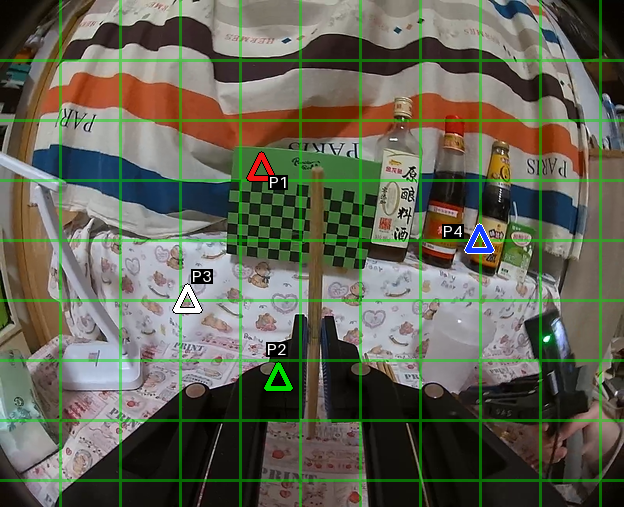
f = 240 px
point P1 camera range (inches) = 9.9
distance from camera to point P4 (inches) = 13.4
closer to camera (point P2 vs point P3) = point P2
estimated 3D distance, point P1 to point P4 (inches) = 14.5
